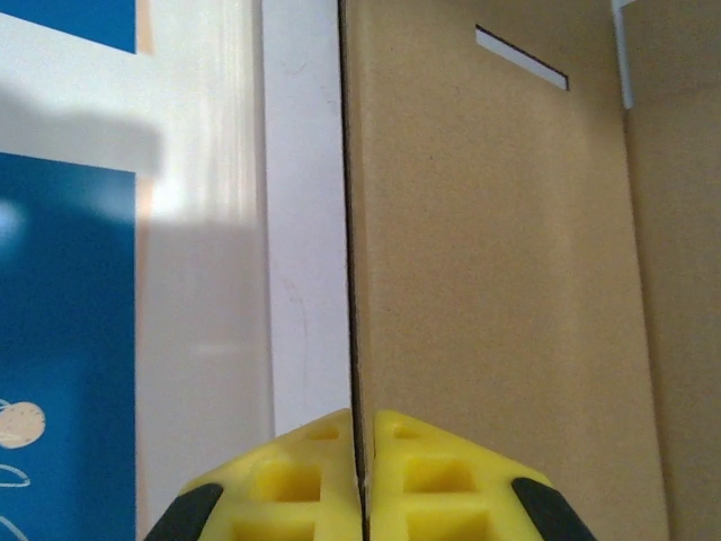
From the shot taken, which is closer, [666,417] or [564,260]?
[564,260]

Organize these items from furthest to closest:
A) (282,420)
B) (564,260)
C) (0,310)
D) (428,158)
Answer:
(282,420), (0,310), (564,260), (428,158)

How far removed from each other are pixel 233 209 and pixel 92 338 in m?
0.194

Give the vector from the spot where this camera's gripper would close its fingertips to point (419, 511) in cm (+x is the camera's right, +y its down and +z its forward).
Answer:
(0.6, -0.3, -3.5)

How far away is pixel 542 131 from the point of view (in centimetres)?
18.2

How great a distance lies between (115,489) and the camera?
1.306 ft

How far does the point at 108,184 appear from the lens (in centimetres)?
42.2

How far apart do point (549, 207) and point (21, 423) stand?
1.402ft

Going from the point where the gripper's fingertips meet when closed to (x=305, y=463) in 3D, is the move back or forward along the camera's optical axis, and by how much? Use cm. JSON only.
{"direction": "back", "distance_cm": 2.1}

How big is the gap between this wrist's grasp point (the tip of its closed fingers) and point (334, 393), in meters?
0.306

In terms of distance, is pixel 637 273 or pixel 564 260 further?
pixel 637 273

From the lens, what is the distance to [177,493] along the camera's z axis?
0.431 meters

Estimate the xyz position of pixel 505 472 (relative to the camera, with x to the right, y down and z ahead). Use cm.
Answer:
(2.2, 3.0, 6.6)

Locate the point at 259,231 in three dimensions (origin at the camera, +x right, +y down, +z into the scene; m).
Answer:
(-0.118, -0.044, 0.516)

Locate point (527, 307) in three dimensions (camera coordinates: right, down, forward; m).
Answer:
(0.063, 0.014, 0.167)

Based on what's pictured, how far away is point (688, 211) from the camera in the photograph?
0.655 ft

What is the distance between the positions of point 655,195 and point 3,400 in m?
0.476

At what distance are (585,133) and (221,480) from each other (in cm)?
20.5

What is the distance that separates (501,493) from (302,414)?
0.390 meters

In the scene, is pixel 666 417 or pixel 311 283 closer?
pixel 666 417

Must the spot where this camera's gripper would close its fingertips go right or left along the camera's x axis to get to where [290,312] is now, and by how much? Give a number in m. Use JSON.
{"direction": "left", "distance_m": 0.073}

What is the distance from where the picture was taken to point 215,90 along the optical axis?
502 mm

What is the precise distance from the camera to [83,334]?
0.396m

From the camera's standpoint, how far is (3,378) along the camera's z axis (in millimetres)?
357

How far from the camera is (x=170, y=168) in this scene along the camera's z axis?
1.512 feet

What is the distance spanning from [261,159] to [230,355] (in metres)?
0.227

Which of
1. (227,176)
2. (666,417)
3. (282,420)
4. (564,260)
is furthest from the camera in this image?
(227,176)
